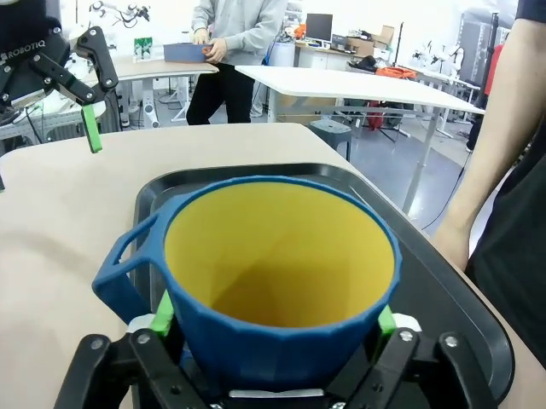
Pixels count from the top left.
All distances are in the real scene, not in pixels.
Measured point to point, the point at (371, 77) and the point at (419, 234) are 1.415 m apart.
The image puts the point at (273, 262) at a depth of 0.145 m.
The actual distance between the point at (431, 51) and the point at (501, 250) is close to 5.100 m.
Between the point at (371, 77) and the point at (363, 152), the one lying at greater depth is the point at (363, 152).
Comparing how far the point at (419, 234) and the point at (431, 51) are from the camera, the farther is the point at (431, 51).
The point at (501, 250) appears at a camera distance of 0.266 m.
